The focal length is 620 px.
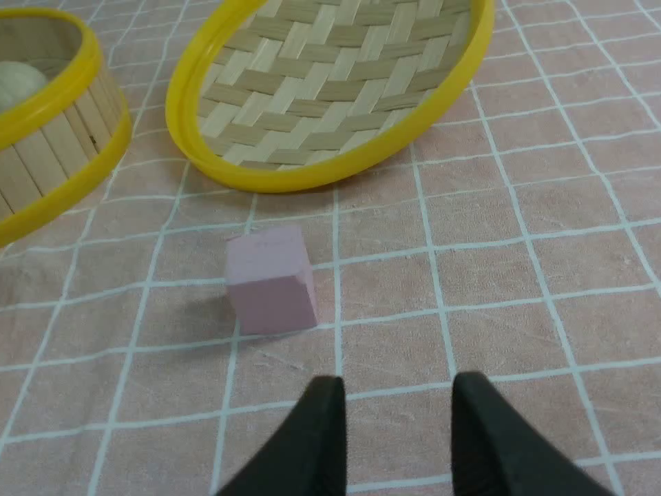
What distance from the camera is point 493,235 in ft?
1.030

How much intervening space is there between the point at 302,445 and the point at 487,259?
230 mm

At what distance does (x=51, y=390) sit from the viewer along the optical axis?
0.290 metres

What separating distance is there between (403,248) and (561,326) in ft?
0.291

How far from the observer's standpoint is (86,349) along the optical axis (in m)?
0.305

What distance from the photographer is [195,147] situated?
1.345 ft

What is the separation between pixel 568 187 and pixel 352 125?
13.2 centimetres

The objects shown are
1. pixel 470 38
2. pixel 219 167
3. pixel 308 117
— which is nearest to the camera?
pixel 470 38

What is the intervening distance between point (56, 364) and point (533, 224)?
24.2 centimetres

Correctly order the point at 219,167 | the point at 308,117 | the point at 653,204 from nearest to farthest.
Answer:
the point at 653,204, the point at 219,167, the point at 308,117

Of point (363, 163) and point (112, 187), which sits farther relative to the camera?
point (112, 187)

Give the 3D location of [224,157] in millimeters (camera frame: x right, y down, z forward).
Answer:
(-67, -57, 402)

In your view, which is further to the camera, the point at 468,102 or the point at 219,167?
the point at 468,102

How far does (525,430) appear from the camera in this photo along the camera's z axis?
90 millimetres

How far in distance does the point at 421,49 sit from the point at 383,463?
0.863 ft

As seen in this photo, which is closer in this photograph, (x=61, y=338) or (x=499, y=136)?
(x=61, y=338)

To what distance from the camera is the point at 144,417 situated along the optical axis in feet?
0.886

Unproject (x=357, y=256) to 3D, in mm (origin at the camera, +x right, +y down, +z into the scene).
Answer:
(14, 4, 319)

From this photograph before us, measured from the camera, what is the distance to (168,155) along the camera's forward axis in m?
0.427

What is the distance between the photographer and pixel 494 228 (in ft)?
1.044

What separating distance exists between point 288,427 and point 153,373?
208mm

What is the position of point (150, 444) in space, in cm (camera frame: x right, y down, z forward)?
(-7.3, 8.0, 25.9)

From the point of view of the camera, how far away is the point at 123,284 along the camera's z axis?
0.335m
